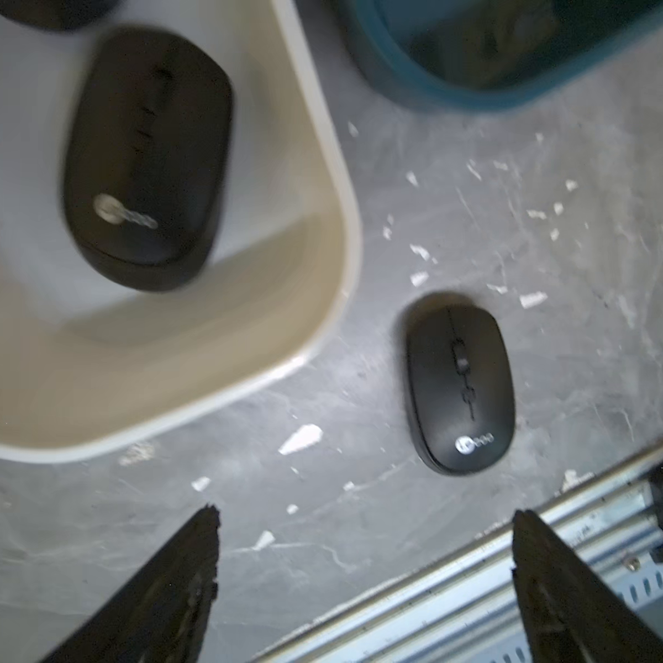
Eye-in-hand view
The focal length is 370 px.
As a diptych made by cutting this image in two, which panel shows the black mouse at pixel (152,125), left or right?
[a] left [b] right
a
If a marble started at the black mouse at pixel (152,125) and rolled straight toward the right edge of the photo, would it cross the photo's centre line?
[a] yes [b] no
a
